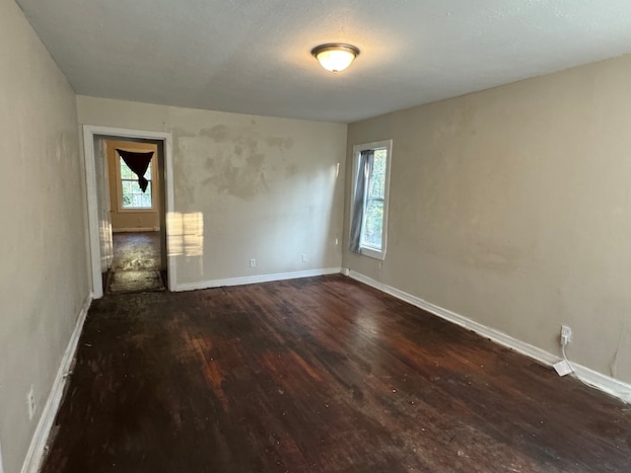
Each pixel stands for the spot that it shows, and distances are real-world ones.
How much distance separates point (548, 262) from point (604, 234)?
18.6 inches

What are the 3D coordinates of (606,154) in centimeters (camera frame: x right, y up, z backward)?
(210, 59, -263)

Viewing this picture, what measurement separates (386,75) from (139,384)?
306cm

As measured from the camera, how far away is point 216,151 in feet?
15.9

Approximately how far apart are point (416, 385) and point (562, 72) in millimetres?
2677

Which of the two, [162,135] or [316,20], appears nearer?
[316,20]

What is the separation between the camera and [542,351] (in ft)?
10.2

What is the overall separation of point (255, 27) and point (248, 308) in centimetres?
296

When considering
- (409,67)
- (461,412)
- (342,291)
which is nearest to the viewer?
(461,412)

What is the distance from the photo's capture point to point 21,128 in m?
1.93

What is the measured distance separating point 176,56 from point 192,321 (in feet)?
8.19

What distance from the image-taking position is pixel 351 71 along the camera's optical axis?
9.74 feet

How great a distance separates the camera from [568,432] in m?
2.20

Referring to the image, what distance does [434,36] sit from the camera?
7.41 feet

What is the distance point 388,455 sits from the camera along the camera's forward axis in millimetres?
1973

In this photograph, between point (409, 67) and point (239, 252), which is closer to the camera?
point (409, 67)

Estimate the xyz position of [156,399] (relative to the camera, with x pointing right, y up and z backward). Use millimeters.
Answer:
(-1052, -1082, -2417)

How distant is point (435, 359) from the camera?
122 inches

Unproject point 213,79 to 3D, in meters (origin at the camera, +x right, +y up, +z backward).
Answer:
(-0.92, 1.42, -3.28)

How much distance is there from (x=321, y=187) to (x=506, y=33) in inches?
142

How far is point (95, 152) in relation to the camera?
4837 millimetres

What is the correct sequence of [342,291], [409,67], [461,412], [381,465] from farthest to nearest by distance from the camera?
[342,291]
[409,67]
[461,412]
[381,465]

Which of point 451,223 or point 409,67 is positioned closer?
point 409,67
